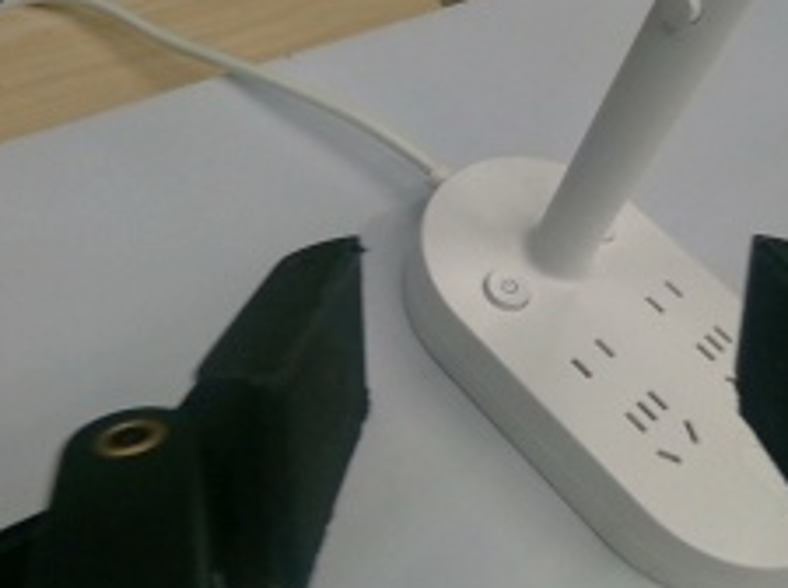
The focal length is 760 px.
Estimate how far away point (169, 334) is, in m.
0.251
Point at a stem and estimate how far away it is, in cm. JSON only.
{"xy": [639, 103], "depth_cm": 21.5}
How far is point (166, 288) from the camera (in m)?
0.261
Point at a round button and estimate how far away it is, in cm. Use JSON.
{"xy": [502, 288], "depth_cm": 25.9}
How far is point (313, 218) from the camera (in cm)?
29.8
